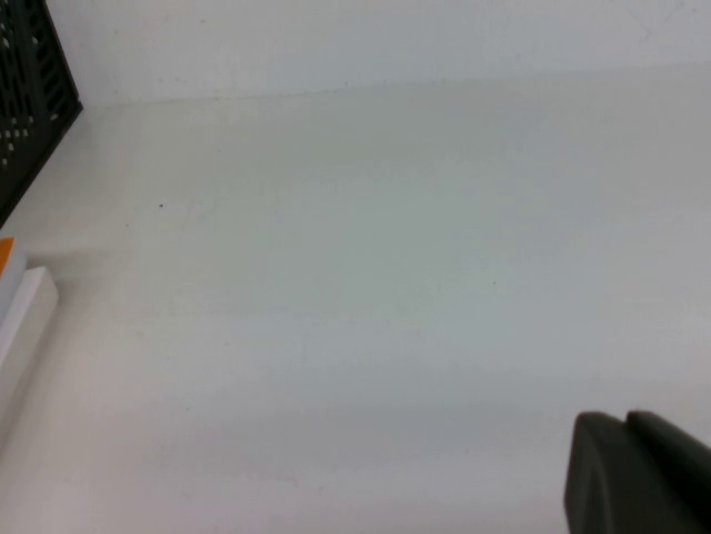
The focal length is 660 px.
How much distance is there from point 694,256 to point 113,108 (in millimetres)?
475

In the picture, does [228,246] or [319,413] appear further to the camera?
[228,246]

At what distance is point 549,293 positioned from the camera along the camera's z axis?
36.1 cm

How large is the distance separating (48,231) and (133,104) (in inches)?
7.72

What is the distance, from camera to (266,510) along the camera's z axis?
0.272 meters

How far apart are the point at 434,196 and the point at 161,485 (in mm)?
254

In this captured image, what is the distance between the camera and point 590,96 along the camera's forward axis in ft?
1.768

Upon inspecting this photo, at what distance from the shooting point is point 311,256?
40.3 cm

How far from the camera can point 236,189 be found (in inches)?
18.51

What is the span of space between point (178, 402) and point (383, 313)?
115 millimetres

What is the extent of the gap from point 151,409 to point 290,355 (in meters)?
0.071

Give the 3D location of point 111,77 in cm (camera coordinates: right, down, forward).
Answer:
(-20.7, -18.0, 58.3)

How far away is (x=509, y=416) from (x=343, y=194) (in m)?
0.211

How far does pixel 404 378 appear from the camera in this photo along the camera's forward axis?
12.64 inches

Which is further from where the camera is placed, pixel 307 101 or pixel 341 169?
pixel 307 101

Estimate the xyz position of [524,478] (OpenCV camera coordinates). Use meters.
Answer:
(0.071, 0.079, 0.274)

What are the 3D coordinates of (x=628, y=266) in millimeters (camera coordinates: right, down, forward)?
(154, -10, 373)

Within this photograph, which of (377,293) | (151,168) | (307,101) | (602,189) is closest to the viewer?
(377,293)

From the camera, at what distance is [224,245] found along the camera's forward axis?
0.418 m

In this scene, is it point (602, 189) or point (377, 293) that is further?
point (602, 189)

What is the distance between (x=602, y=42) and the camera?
568 millimetres

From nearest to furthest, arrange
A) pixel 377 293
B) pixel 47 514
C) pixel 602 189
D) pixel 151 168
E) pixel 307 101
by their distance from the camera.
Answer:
pixel 47 514, pixel 377 293, pixel 602 189, pixel 151 168, pixel 307 101

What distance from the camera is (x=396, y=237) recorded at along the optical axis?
411mm
